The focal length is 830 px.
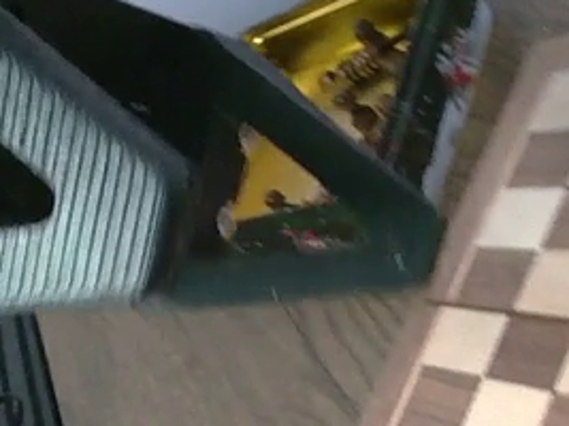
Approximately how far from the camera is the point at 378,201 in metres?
0.16

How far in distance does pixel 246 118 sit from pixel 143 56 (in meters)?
0.03

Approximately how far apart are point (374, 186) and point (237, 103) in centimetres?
3.7

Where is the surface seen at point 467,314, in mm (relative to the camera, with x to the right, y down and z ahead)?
(75, 43, 353)

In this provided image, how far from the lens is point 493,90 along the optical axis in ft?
1.52

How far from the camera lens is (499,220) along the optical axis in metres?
0.37

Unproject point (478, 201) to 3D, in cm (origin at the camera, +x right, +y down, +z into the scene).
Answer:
(8.6, -0.4, 38.7)

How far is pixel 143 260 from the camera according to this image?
91 millimetres

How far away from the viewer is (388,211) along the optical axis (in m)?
0.16

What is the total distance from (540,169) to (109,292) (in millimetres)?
310

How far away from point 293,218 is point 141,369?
181 millimetres

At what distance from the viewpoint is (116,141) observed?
9.3cm

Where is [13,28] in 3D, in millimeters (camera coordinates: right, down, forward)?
(-33, -23, 102)

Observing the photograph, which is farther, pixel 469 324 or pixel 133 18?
pixel 469 324

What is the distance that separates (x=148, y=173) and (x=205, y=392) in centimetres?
41.0

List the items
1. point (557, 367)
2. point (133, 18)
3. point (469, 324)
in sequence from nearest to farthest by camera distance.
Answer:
point (133, 18) < point (557, 367) < point (469, 324)

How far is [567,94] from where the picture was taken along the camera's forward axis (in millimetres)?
390

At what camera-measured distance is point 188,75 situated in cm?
18.6

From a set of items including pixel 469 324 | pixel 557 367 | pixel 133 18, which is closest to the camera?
pixel 133 18

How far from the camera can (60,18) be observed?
0.16m

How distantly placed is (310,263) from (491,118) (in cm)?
31.3
